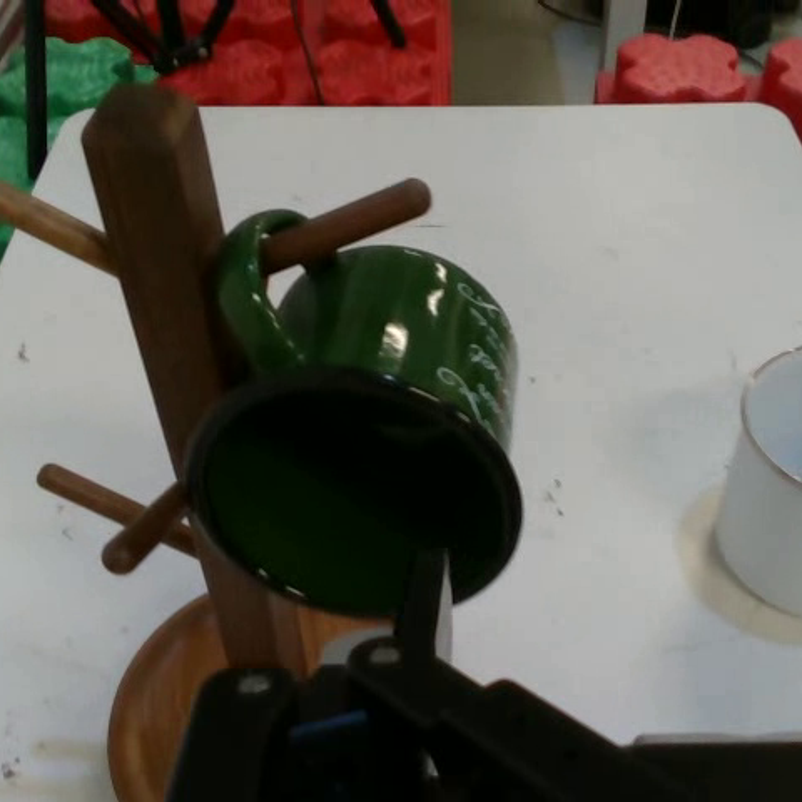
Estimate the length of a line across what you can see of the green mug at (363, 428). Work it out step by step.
Actual size ≈ 10.8 cm
Edge pixels: (335, 610), (392, 245)
Apparent size = sqrt((392 - 335)^2 + (610 - 245)^2) = 369 px
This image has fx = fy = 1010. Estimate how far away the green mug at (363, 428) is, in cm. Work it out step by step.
Distance = focal length * actual size / apparent size = 1010 * 10.8 / 369 = 29.6 cm
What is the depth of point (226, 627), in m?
0.387
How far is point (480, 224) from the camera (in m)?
0.756
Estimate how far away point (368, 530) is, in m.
0.311
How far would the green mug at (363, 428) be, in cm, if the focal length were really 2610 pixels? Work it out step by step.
Distance = focal length * actual size / apparent size = 2610 * 10.8 / 369 = 76.4 cm
